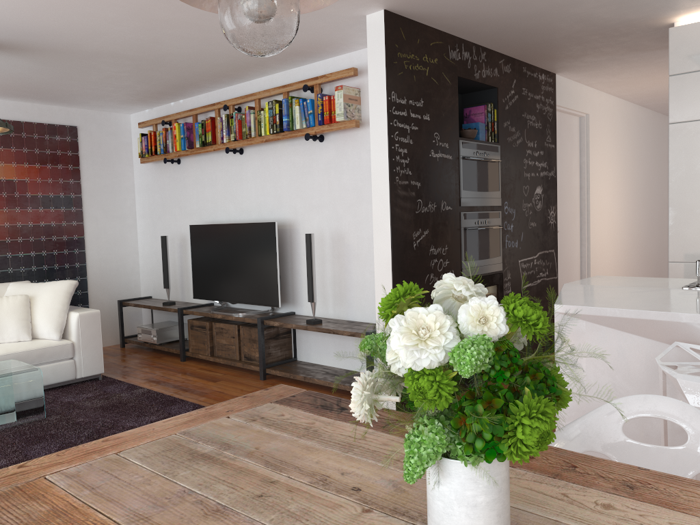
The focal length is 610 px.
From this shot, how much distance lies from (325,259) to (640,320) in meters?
2.81

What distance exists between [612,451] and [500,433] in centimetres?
117

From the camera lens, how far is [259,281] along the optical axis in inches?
201

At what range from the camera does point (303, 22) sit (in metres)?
3.78

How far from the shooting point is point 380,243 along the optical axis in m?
3.76

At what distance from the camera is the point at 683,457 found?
1.72 meters

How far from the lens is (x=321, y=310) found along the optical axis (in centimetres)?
491

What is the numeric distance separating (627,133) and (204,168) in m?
4.75

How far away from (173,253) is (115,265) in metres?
0.76

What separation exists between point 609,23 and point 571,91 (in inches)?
67.7

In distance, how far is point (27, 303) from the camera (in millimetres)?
4827

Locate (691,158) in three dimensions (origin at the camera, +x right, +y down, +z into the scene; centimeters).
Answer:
(221, -67, 392)

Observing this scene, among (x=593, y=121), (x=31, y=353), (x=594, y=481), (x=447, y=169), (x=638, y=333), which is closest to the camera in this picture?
(x=594, y=481)

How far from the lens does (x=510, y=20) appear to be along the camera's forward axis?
3.88 meters

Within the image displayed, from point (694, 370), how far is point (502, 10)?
2.50 metres

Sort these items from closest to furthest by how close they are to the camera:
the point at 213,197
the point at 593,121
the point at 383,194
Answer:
the point at 383,194
the point at 213,197
the point at 593,121

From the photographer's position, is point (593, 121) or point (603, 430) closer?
point (603, 430)

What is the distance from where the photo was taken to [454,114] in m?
4.19

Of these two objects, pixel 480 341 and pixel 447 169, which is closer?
pixel 480 341

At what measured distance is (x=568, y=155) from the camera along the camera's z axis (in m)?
5.92

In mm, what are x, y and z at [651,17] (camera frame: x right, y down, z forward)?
(1956, -1588, 3929)

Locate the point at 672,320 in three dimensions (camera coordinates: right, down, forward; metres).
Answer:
(1.23, 0.22, 2.31)
